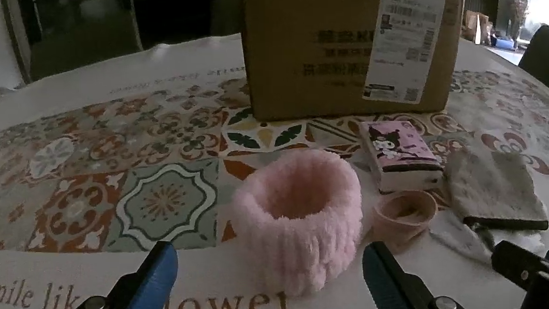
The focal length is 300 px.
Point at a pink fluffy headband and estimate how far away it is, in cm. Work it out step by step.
Position in the image: (298, 209)
Edge pixels: (272, 163), (338, 274)
Size in pixels = √((338 - 272)² + (274 - 163)²) = 129 px
Physical size ≈ 7.4 cm
Distance = focal length · physical size / size in pixels = 300 · 7.4 / 129 = 17.2 cm
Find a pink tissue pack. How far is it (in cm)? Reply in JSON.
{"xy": [401, 161], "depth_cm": 20.2}
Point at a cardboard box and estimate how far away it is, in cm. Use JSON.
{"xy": [309, 22], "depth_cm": 24.0}
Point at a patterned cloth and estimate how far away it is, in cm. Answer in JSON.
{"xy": [125, 174], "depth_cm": 26.1}
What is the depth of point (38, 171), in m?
0.277
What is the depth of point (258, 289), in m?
0.165
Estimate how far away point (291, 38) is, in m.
0.249
